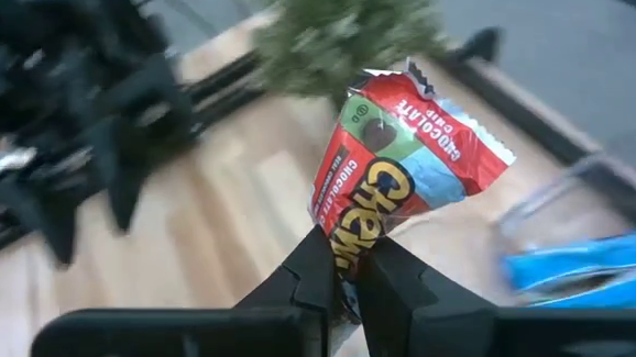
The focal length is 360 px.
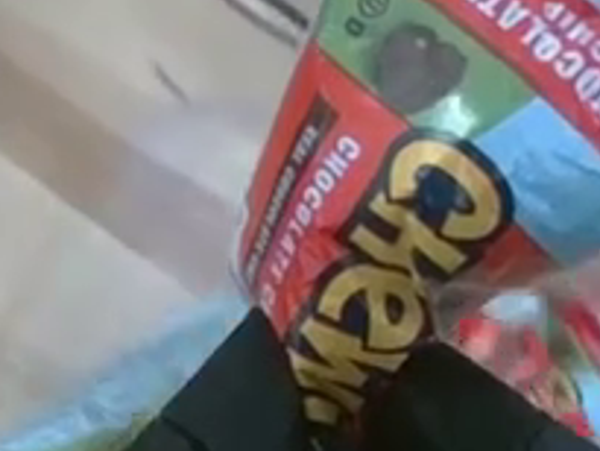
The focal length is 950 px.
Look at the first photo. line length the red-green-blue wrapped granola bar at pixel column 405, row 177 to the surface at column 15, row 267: 0.568 meters
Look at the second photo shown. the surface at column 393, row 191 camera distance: 0.082 meters
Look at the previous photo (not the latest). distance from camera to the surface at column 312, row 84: 0.338 meters
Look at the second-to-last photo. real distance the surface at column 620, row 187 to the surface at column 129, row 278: 0.523 meters
